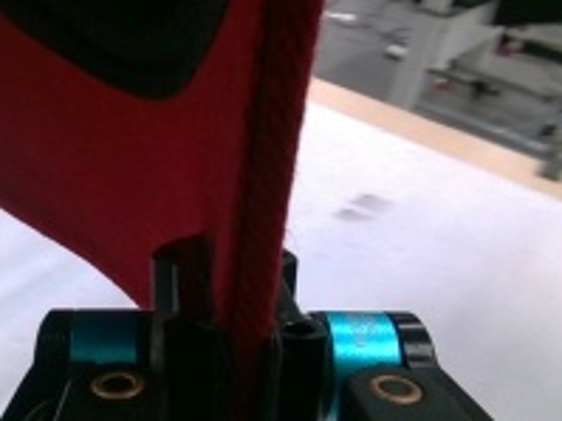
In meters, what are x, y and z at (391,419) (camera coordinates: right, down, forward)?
(0.012, 0.023, 0.069)

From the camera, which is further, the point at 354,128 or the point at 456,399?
the point at 354,128

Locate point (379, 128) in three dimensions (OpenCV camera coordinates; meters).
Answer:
(0.089, -0.076, 0.618)

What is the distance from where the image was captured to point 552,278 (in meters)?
0.450

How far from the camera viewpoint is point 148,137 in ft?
0.315

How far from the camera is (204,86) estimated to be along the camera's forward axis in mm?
80

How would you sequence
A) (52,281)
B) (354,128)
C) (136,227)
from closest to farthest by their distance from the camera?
1. (136,227)
2. (52,281)
3. (354,128)

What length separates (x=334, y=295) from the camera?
0.381 m

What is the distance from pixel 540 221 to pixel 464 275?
11.7 centimetres

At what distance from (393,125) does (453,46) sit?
5.453ft

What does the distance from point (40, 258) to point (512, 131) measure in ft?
7.239

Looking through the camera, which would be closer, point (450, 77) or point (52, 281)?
point (52, 281)

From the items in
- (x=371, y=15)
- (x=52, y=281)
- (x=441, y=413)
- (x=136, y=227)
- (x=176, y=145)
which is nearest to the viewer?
(x=441, y=413)

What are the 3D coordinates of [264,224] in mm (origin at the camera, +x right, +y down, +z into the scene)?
(-2, 2, 77)

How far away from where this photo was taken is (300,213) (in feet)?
1.475

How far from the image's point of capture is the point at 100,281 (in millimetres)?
343

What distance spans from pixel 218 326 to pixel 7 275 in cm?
26.6

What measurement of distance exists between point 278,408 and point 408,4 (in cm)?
374.8

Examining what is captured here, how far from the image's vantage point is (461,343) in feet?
1.219

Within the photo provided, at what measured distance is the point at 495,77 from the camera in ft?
8.375

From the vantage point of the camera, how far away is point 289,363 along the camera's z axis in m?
0.083

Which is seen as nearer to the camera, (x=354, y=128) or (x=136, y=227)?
(x=136, y=227)

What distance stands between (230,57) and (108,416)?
4.3 centimetres
